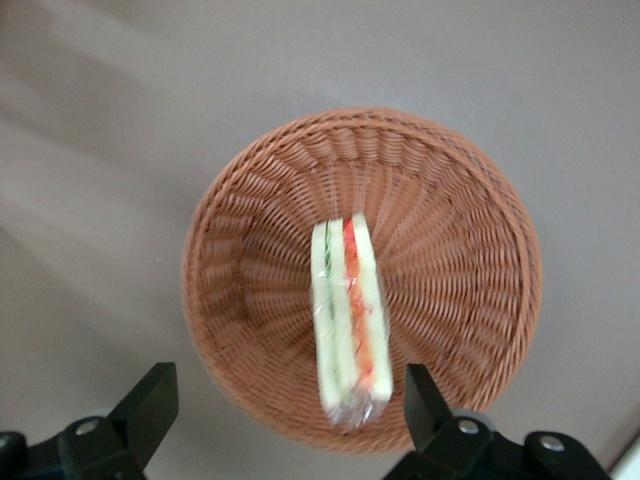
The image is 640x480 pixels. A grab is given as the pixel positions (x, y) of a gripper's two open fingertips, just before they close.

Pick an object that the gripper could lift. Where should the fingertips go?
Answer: [[295, 338], [411, 329]]

